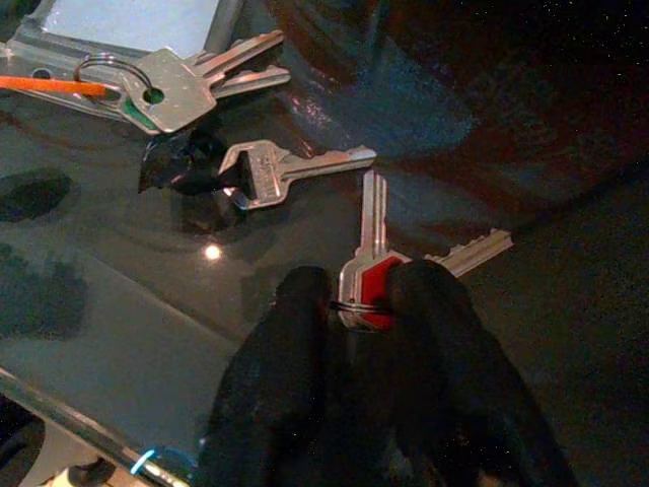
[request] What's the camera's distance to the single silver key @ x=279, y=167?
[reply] around 116 mm
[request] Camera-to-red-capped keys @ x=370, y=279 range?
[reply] around 107 mm
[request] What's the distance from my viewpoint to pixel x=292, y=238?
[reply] around 116 mm
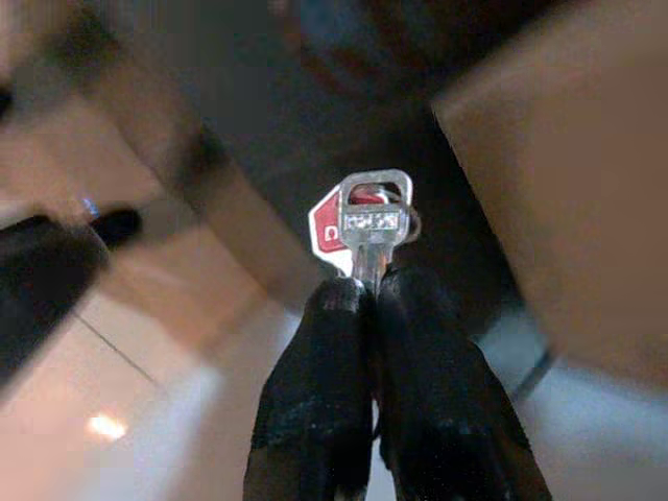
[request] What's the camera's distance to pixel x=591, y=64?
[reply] around 158 mm
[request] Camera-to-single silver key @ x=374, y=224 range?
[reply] around 106 mm
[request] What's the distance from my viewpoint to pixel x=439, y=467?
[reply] around 59 mm
